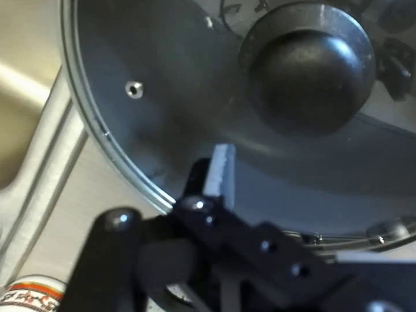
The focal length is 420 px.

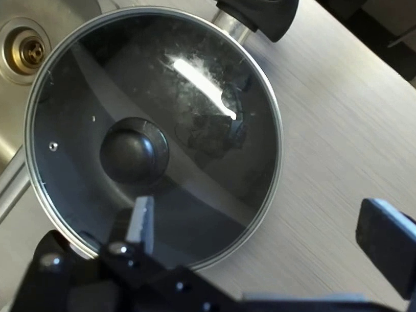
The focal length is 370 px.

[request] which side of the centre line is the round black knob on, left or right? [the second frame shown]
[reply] Left.
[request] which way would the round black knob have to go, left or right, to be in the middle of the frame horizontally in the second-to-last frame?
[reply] Left.
